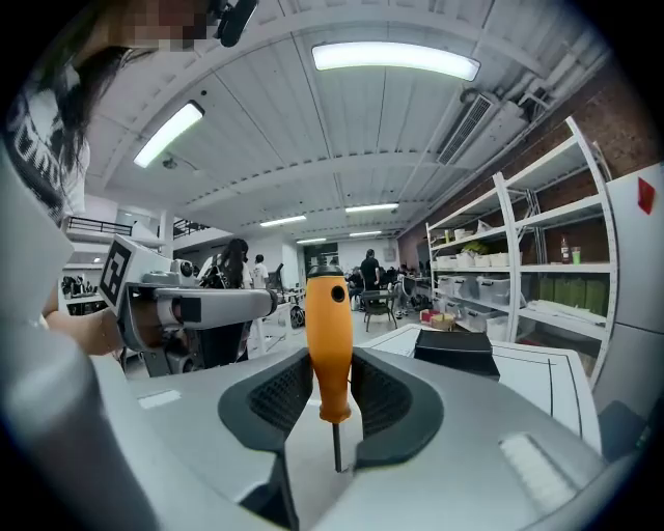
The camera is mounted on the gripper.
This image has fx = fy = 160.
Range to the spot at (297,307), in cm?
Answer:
319.2
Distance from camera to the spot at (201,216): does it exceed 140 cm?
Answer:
Yep.
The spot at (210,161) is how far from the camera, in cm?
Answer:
171.8
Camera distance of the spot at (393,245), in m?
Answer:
5.265
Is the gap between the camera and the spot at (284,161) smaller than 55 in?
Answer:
Nope.
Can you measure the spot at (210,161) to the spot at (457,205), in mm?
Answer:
4617
